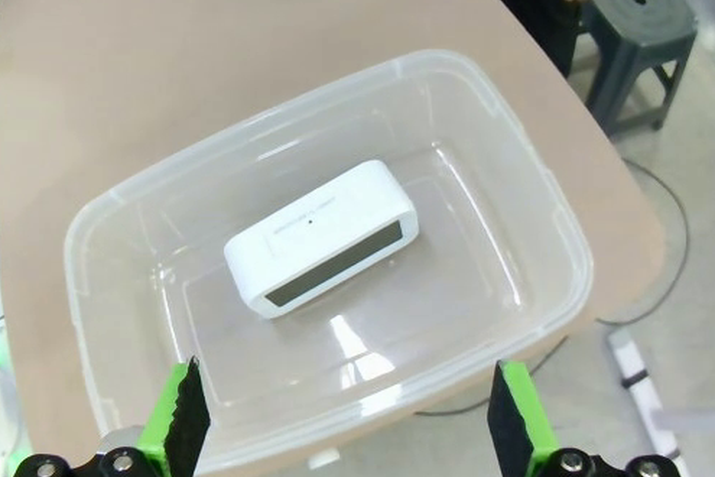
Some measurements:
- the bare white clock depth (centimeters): 35.2
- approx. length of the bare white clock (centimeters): 13.3
